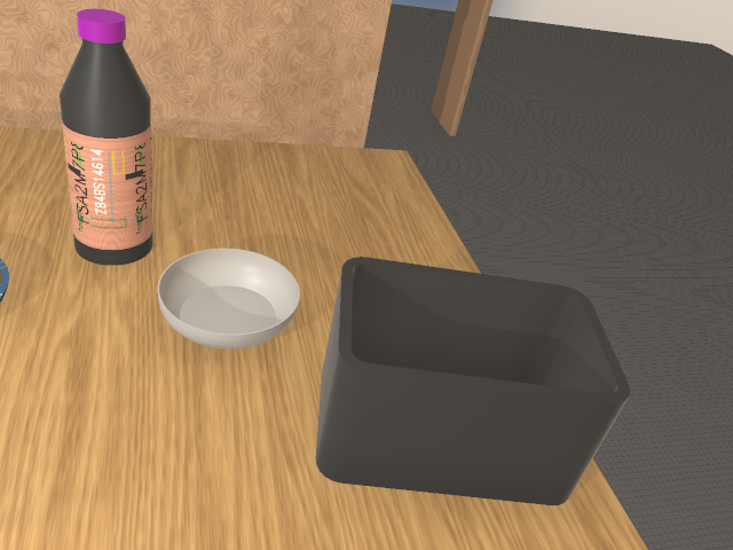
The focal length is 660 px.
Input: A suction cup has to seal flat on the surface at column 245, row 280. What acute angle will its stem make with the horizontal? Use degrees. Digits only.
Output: 49
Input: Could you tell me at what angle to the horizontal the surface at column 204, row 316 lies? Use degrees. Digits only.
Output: 0
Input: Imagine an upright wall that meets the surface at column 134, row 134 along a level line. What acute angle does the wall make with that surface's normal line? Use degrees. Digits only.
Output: 89
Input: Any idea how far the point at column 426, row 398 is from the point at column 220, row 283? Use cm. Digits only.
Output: 22.6
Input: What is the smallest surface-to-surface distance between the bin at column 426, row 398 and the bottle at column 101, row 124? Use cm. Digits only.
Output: 18.3
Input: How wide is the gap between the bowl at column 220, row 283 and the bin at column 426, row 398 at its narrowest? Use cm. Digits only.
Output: 3.3
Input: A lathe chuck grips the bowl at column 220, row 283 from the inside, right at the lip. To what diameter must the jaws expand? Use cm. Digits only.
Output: 9.8
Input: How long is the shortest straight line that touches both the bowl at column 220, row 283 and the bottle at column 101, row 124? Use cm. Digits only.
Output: 5.1
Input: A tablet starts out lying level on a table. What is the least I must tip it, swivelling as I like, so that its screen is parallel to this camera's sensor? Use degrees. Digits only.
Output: 55
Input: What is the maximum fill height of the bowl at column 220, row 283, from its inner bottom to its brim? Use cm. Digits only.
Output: 2.5
